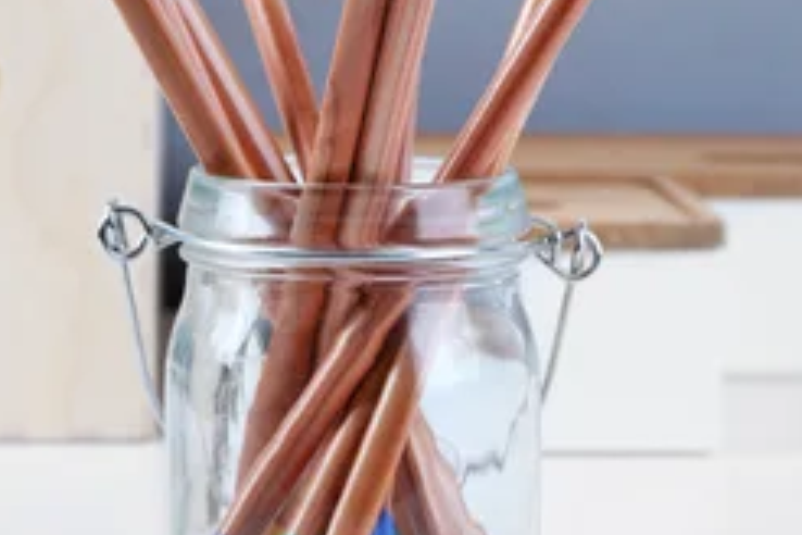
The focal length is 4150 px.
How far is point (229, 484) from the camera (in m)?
0.811
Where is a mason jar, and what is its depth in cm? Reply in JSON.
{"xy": [350, 419], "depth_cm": 79.8}
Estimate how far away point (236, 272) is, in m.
0.814
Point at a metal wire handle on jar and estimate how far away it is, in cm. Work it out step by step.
Location: (167, 236)
Edges: (102, 249), (591, 269)
Apparent size = √((591 - 102)² + (269 - 249)²) = 489 px
True size ≈ 10.1 cm
Distance = focal length × true size / apparent size = 4150 × 10.1 / 489 = 85.7 cm
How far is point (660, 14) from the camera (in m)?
1.318
